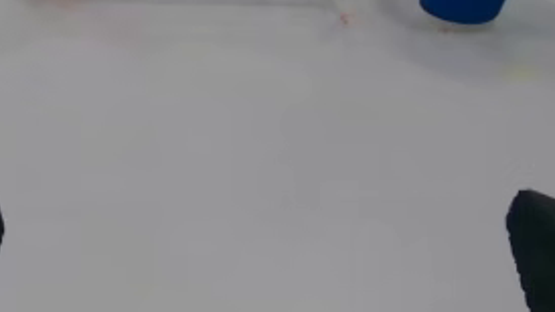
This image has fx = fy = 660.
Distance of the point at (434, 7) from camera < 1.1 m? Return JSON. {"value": true}
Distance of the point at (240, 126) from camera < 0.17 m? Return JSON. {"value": false}
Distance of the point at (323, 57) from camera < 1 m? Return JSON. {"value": true}
